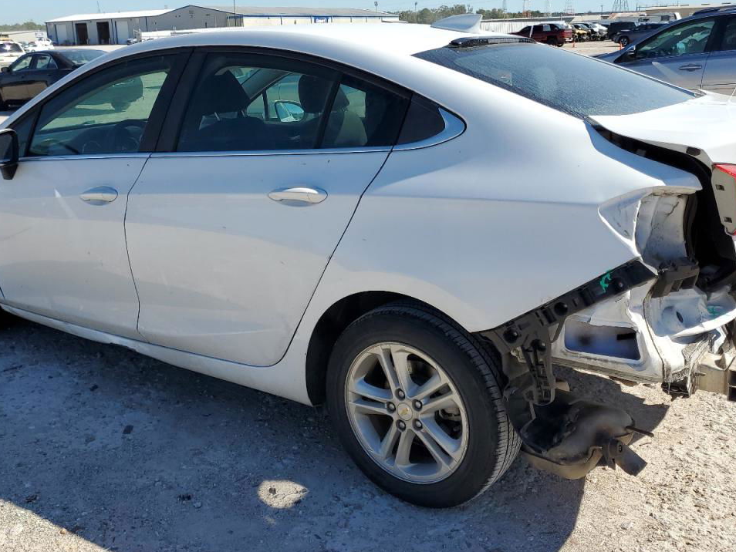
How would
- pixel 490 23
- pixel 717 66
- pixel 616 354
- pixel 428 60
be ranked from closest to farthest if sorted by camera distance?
pixel 616 354, pixel 428 60, pixel 717 66, pixel 490 23

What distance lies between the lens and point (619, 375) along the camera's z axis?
8.19 feet

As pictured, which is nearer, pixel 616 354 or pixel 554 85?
pixel 616 354

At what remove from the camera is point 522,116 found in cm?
260

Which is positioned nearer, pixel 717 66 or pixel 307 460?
pixel 307 460

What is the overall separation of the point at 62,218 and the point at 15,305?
0.81m

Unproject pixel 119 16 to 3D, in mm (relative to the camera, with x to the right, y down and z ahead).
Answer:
(-23545, -24568, 71503)

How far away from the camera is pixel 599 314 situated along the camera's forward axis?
2.40 metres

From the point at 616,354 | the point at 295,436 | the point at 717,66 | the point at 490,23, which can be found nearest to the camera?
the point at 616,354

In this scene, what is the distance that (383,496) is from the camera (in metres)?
3.03

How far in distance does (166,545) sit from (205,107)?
1.79 m

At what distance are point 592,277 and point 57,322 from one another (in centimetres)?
285

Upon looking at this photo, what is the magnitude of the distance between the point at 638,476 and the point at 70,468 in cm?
233

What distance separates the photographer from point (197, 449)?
3.35 meters

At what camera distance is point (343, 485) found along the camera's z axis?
310 cm

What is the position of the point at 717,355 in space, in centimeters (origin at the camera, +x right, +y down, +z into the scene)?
(122, 28, 269)

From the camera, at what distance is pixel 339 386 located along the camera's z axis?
2.98 m

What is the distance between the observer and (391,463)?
2.96 metres

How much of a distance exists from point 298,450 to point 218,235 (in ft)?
3.29

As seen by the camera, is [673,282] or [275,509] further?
[275,509]

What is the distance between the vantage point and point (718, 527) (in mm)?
2778

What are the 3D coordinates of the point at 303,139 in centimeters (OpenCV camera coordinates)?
(-25, -54, 301)

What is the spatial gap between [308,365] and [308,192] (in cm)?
69
